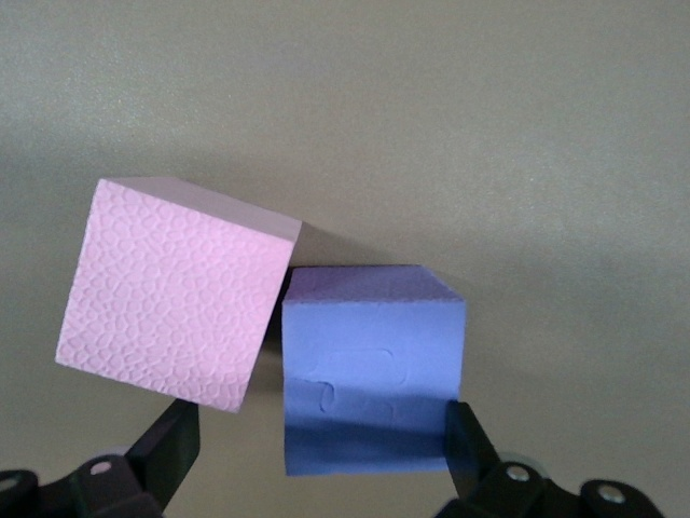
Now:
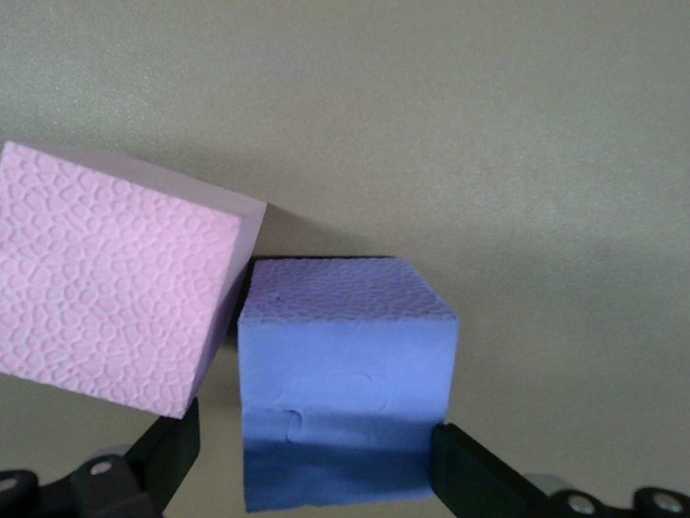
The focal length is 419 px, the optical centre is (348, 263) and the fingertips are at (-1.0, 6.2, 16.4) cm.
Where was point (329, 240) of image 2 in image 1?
[357, 253]
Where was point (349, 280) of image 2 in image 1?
[374, 279]
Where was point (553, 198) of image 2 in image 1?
[561, 216]
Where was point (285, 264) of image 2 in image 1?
[318, 270]
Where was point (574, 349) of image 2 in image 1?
[580, 354]
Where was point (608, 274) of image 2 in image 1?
[612, 285]
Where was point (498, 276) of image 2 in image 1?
[510, 287]
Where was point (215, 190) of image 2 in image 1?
[259, 211]
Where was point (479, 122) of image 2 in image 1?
[493, 148]
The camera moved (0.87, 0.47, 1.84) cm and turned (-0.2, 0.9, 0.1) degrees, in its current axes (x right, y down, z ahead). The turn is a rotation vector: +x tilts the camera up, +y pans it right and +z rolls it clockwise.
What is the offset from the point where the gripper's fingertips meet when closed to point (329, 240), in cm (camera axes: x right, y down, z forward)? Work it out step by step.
Same point in image 1: (357, 253)
Lens distortion: small
With the camera's turn undone = (357, 253) rotated by (0.2, -0.9, -0.1) degrees = (350, 252)
Disparity in x = 350 - 329 = 21 px
Pixels from centre = 350 - 348 = 2 px
Depth = (focal length · move right - pixels from centre · move ahead) / disparity = (419 · 0.87 - 2 · 1.84) / 21 = (364.53 - 3.68) / 21 = 360.85 / 21 = 17.2 cm
Right of the camera = (x - centre x) · depth / focal length = (329 - 348) · 17.2 / 419 = -0.8 cm
Down from the camera = (y - centre y) · depth / focal length = (240 - 263) · 17.2 / 419 = -0.9 cm
From the fingertips = (right, down, depth) - fingertips = (-0.8, -0.9, 17.2) - (-1.0, 6.2, 16.4) = (0.2, -7.1, 0.8) cm
Between the fingers? no
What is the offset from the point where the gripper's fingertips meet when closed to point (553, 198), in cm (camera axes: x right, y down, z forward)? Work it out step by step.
Same point in image 1: (561, 216)
Lens distortion: small
With the camera's turn undone = (561, 216) rotated by (0.2, -0.9, -0.1) degrees = (553, 215)
Disparity in y = 215 - 198 = 17 px
Pixels from centre = 215 - 263 = -48 px
Depth = (focal length · move down - pixels from centre · move ahead) / disparity = (419 · 0.47 - (-48) · 1.84) / 17 = (196.93 - (-88.32)) / 17 = 285.25 / 17 = 16.8 cm
Right of the camera = (x - centre x) · depth / focal length = (553 - 348) · 16.8 / 419 = 8.2 cm
Down from the camera = (y - centre y) · depth / focal length = (198 - 263) · 16.8 / 419 = -2.6 cm
From the fingertips = (right, down, depth) - fingertips = (8.2, -2.6, 16.8) - (-1.0, 6.2, 16.4) = (9.2, -8.8, 0.4) cm
Between the fingers? no
